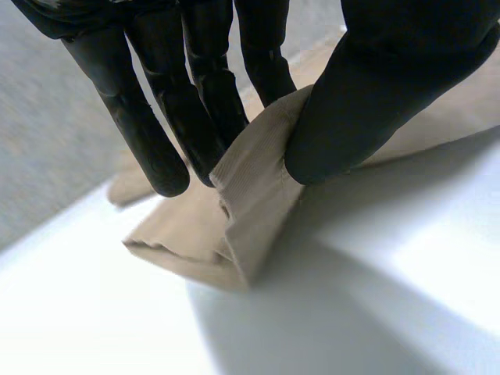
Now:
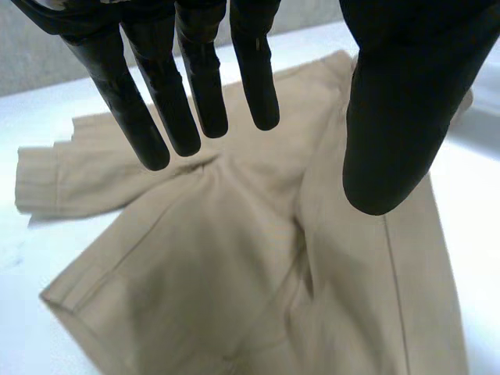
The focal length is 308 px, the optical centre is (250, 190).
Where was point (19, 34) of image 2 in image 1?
[40, 157]
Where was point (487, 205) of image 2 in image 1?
out of view
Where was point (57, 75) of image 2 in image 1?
[86, 184]
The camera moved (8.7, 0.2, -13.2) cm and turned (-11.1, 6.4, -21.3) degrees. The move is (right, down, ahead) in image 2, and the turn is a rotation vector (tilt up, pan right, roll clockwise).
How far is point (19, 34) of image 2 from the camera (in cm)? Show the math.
In image 1: (40, 157)
Lens distortion: small
With the camera's turn undone = (40, 157) rotated by (11.1, -6.4, 21.3) degrees = (12, -5)
Shift in y = -5 - 34 = -39 px
Pixels from centre = -5 - 190 = -195 px
Depth = (focal length * move down - pixels from centre * move ahead) / shift = (308 * 0.2 - (-195) * (-13.2)) / (-39) = (61.6 - 2574) / (-39) = -2512.4 / (-39) = 64.4 cm
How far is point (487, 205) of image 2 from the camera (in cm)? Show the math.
In image 1: out of view, so can't triangulate
Depth by eye ~ 26.3 cm
